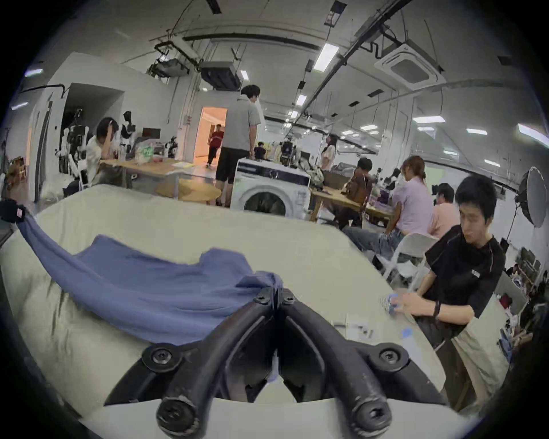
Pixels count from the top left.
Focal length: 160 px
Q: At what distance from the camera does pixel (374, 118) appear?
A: 535.0 cm
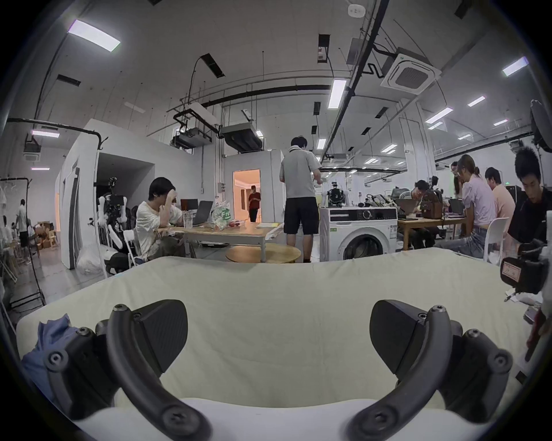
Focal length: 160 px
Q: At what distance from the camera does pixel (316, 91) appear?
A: 477.3 cm
